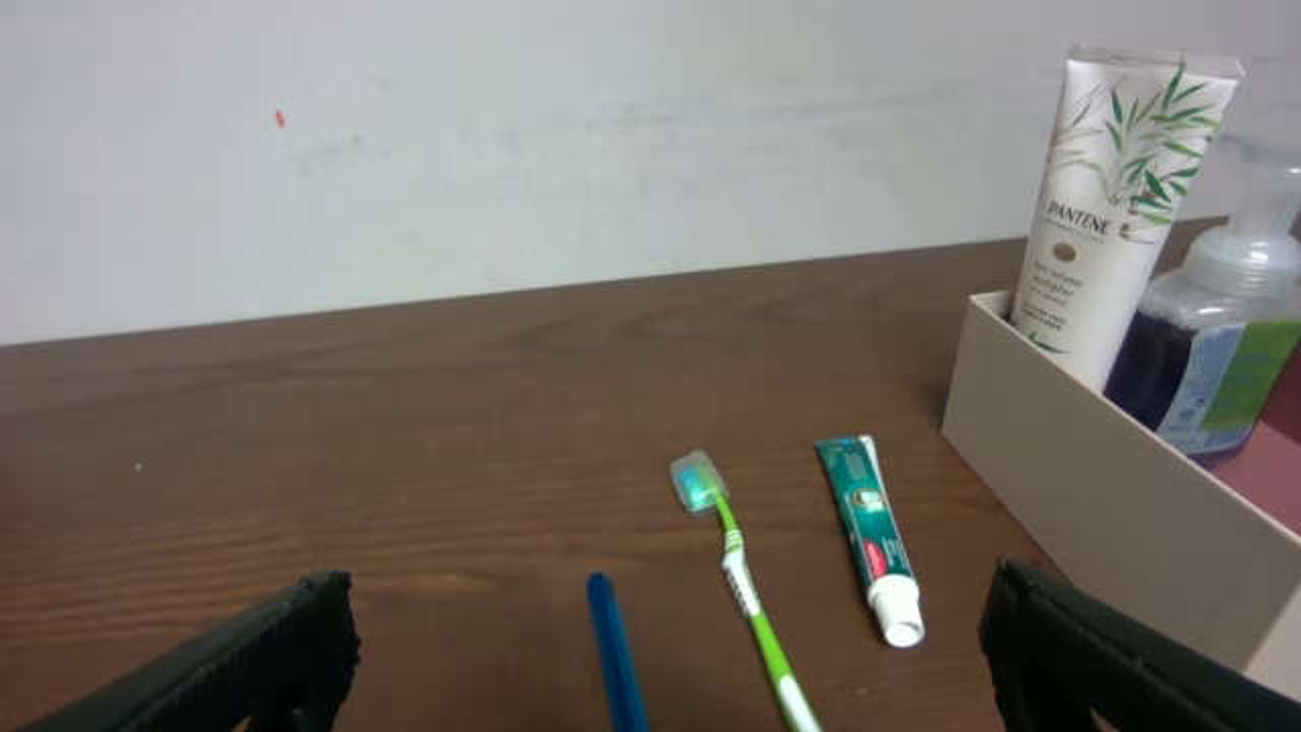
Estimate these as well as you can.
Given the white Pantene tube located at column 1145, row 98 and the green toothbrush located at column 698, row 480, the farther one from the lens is the green toothbrush.
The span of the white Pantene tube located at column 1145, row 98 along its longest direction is 13 cm.
